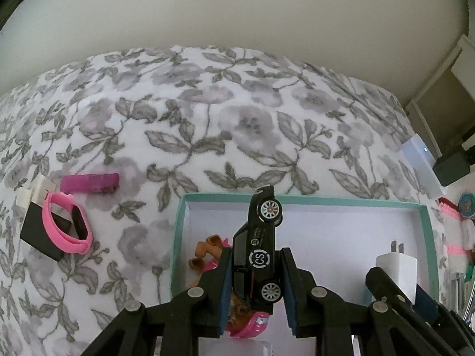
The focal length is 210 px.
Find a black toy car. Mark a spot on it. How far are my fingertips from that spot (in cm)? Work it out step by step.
Where the fingertips would meet: at (253, 255), depth ~ 13.1 cm
Black toy car: at (255, 262), depth ~ 10.4 cm
Forward = object depth - fingertip depth = 10.4 - 13.1 = -2.7 cm
Right of the fingertips ~ 0.1 cm
Down from the fingertips ~ -0.3 cm
Total distance = sqrt(forward**2 + right**2 + down**2) = sqrt((-2.7)**2 + 0.1**2 + (-0.3)**2) = 2.7 cm
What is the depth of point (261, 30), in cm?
29.7
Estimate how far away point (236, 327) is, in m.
0.120
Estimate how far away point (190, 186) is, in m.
0.191
